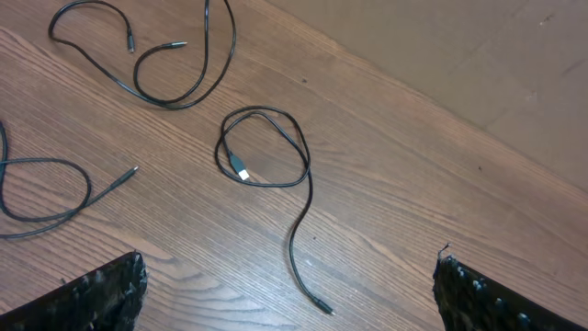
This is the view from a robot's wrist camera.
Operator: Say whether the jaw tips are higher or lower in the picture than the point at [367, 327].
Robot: higher
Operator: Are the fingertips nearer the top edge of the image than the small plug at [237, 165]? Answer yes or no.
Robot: no
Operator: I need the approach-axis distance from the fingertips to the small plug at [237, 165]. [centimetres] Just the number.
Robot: 33.7
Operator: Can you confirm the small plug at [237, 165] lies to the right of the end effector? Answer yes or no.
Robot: no
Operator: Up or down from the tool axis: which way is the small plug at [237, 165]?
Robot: down
